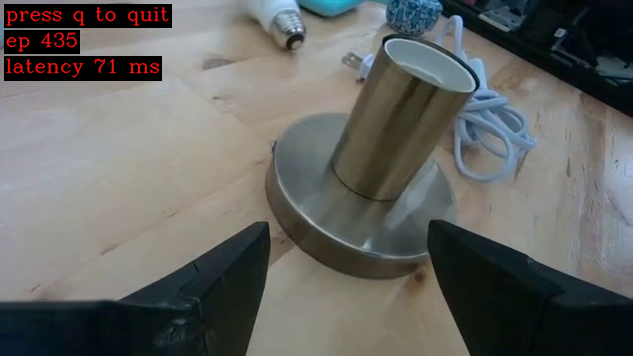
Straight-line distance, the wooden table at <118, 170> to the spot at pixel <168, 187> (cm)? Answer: 2 centimeters
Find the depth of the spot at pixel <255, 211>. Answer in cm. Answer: 14 centimeters
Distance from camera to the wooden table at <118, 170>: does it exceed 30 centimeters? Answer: no
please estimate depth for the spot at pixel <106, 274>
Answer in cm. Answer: 11 centimeters
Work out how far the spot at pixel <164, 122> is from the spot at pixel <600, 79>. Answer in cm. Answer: 54 centimeters
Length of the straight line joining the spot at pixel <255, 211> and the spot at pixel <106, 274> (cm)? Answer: 6 centimeters
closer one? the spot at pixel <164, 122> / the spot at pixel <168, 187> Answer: the spot at pixel <168, 187>
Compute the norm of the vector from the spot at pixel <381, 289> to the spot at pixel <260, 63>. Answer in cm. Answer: 18 centimeters
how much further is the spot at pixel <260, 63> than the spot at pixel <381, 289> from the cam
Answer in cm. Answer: 11 centimeters
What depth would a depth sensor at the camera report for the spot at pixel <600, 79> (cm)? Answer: 43 centimeters
